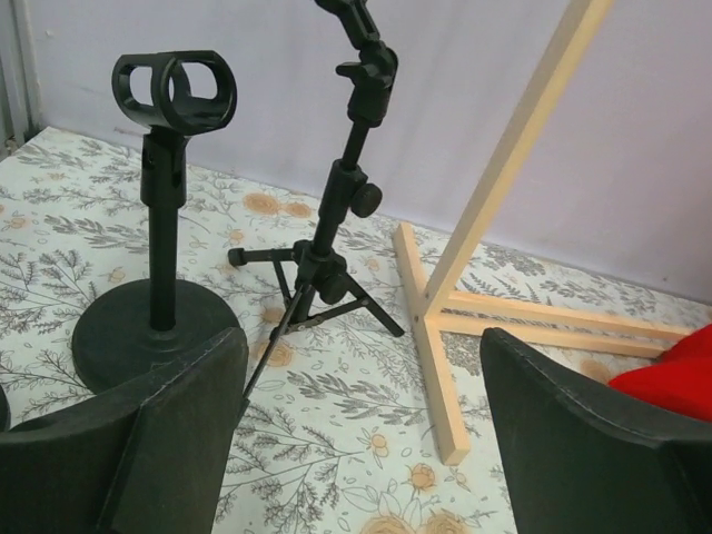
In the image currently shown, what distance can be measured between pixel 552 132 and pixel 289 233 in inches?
12.10

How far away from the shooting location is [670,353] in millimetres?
480

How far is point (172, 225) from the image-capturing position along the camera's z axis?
11.19 inches

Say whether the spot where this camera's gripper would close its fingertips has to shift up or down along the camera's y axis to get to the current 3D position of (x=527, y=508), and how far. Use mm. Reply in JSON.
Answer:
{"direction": "down", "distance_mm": 34}

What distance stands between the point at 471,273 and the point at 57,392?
1.303 feet

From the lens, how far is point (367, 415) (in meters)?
0.354

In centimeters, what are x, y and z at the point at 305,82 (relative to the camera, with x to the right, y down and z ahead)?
(-5.2, -19.2, 50.1)

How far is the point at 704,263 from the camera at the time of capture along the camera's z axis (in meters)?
0.630

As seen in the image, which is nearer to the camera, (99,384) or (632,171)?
(99,384)

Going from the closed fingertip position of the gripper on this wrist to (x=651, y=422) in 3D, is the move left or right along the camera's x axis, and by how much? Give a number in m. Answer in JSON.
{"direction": "right", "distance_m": 0.042}

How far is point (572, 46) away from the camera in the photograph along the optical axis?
0.271 metres

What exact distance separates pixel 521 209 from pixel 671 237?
0.687ft

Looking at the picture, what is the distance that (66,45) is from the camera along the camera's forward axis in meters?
0.488

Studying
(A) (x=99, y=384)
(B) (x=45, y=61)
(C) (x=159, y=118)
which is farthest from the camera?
(B) (x=45, y=61)

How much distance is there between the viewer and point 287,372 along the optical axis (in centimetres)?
36.3

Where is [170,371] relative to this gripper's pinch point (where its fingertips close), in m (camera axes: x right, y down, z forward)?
(-0.044, 0.002, -0.044)

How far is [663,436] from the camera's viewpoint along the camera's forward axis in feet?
0.199

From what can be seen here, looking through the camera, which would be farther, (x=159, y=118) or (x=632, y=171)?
(x=632, y=171)

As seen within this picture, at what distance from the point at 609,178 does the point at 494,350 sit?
0.509 m

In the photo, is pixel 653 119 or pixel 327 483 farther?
pixel 653 119

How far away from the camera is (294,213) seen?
52.4cm

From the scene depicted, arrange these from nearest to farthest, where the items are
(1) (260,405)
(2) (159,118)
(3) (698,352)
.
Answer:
(2) (159,118)
(1) (260,405)
(3) (698,352)

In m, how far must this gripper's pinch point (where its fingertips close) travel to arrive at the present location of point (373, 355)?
0.257

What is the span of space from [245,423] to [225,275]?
0.147 m

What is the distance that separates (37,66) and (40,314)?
0.307 meters

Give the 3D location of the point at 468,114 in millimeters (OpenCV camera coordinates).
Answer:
(122, -165, 513)

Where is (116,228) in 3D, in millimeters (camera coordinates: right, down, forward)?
(-212, -34, 430)
